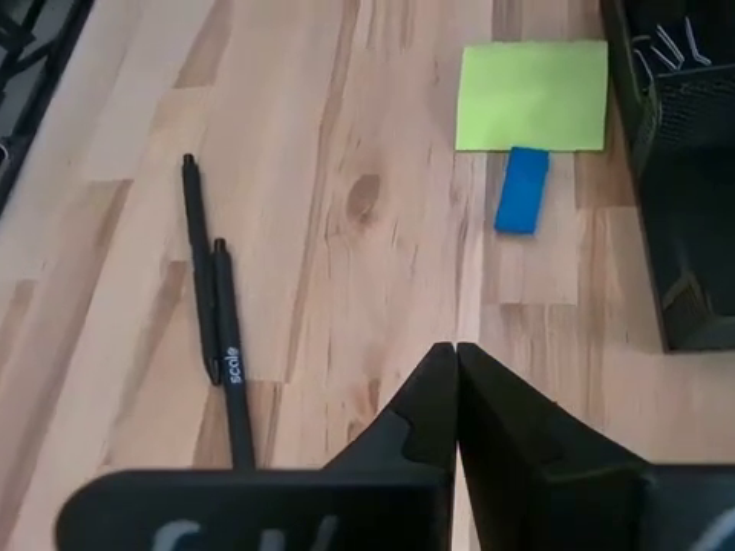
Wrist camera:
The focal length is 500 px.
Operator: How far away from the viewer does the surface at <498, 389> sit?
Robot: The depth is 3.1 in.
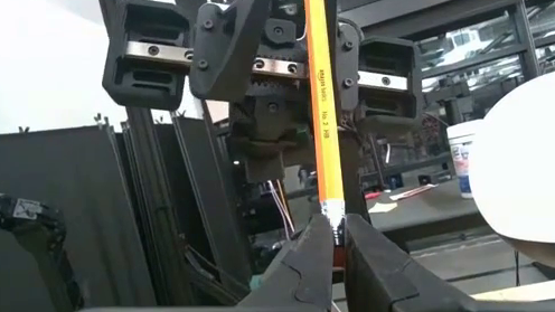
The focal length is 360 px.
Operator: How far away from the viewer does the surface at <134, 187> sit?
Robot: The depth is 95.6 in.
